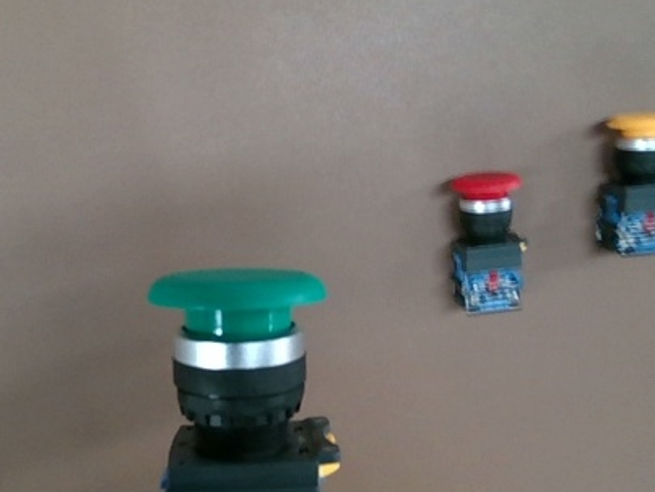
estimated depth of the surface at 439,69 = 36 cm
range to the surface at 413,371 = 40 cm
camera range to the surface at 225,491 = 12 cm
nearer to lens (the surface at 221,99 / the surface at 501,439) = The surface at 221,99
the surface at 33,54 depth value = 34 cm
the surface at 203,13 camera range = 35 cm
